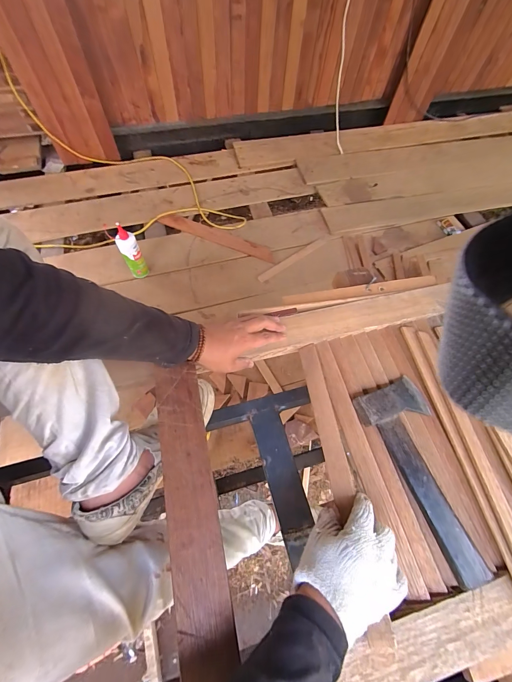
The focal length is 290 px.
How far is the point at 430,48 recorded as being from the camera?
1.379 m

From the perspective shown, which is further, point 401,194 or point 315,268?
point 401,194

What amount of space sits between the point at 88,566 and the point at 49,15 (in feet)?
5.262

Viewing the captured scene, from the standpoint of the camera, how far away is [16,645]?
308 mm

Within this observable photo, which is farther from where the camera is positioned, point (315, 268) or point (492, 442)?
point (315, 268)

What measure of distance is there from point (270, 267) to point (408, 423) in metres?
0.894

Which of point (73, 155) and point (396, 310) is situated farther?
point (73, 155)

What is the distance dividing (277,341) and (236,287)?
694mm

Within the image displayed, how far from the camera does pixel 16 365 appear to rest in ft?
1.177

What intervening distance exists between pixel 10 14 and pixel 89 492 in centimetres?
152.4

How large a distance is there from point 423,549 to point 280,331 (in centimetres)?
36.9

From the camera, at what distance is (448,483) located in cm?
43.4

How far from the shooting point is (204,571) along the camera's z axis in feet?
1.166

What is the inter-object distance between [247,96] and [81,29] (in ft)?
2.269

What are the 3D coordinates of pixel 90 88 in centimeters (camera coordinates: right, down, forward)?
(-67.6, -103.2, 119.7)

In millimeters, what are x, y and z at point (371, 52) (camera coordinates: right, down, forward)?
(564, -1408, 1430)

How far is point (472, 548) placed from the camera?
379mm

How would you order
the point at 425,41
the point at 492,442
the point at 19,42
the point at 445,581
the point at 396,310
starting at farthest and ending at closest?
1. the point at 425,41
2. the point at 19,42
3. the point at 396,310
4. the point at 492,442
5. the point at 445,581

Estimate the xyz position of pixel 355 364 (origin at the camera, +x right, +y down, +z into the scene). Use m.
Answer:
(0.175, 0.041, 0.515)

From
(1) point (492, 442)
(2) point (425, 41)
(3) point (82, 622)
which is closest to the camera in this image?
(3) point (82, 622)

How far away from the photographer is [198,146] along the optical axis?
1.560 meters

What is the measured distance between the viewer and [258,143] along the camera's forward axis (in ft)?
5.093

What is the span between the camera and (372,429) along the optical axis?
464 millimetres
